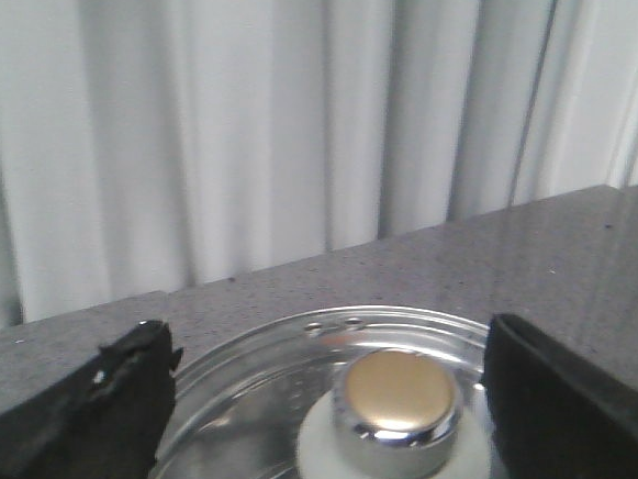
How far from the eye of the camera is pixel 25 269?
51.4cm

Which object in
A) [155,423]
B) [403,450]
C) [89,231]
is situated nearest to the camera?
[155,423]

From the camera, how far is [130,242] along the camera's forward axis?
546mm

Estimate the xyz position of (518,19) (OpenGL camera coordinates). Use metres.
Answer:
(0.242, 0.267, -0.650)

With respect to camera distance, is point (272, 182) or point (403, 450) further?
point (272, 182)

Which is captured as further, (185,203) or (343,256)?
(343,256)

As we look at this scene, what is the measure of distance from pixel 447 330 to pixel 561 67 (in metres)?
0.550

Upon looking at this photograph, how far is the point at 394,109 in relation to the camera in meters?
0.646

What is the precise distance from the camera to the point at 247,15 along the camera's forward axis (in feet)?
1.580

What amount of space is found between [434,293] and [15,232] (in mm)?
410

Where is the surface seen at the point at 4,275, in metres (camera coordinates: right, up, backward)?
(-0.292, -0.033, -0.514)

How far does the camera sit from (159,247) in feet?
1.858

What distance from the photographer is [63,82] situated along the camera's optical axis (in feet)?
1.456

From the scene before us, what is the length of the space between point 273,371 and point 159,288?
330 mm

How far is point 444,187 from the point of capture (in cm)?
70.8

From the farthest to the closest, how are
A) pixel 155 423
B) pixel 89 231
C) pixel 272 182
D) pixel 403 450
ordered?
pixel 272 182
pixel 89 231
pixel 403 450
pixel 155 423

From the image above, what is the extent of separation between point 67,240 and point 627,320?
549 millimetres

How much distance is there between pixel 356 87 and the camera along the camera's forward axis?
23.09 inches

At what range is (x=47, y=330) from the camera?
527mm

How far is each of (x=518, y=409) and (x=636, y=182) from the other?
88.5cm

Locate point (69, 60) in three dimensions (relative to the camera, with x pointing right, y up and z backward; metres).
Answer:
(-0.199, 0.143, -0.437)

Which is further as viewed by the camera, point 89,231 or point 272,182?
point 272,182

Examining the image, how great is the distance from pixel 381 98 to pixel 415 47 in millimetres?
83
